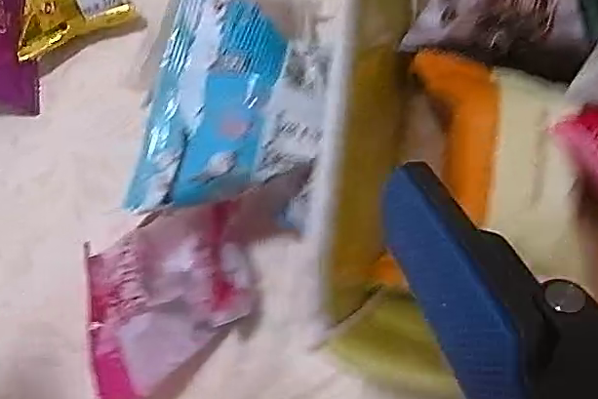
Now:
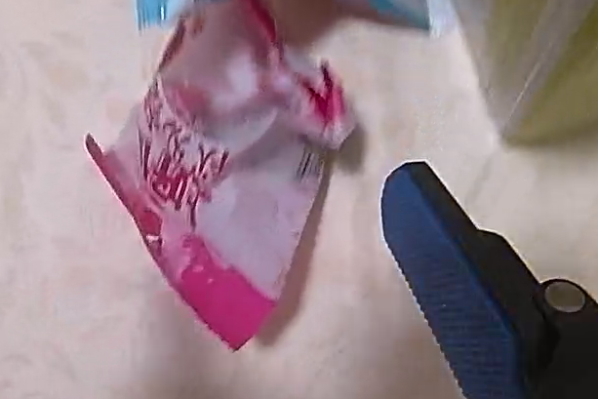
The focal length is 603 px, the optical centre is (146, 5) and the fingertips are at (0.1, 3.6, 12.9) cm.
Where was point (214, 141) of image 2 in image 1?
[143, 290]
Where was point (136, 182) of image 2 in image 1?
[100, 286]
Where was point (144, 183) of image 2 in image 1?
[105, 290]
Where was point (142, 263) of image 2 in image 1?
[84, 337]
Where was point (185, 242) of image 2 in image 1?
[110, 338]
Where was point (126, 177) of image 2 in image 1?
[101, 277]
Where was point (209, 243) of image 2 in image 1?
[122, 345]
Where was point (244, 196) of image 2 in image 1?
[151, 328]
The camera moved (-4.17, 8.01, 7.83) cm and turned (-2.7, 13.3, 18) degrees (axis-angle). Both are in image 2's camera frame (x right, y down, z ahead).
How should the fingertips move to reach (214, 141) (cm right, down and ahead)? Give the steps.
In image 1: (143, 290)
Lens distortion: too large to triangulate
Depth ≈ 18.1 cm
Right of the camera = (x - centre x) · depth / focal length = (214 - 146) · 18.1 / 603 = 2.0 cm
Down from the camera = (y - centre y) · depth / focal length = (141 - 5) · 18.1 / 603 = 4.1 cm
Offset = (right, down, depth) - fingertips = (2.0, 4.1, 18.1) - (0.1, 3.6, 12.9) = (1.9, 0.5, 5.2) cm
Between the fingers? no
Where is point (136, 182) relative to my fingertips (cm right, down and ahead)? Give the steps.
In image 1: (100, 286)
Lens distortion: too large to triangulate
Depth ≈ 21.1 cm
Right of the camera ≈ -0.4 cm
Down from the camera ≈ 6.4 cm
Offset = (right, down, depth) - fingertips = (-0.4, 6.4, 21.1) - (0.1, 3.6, 12.9) = (-0.5, 2.8, 8.2) cm
Between the fingers? no
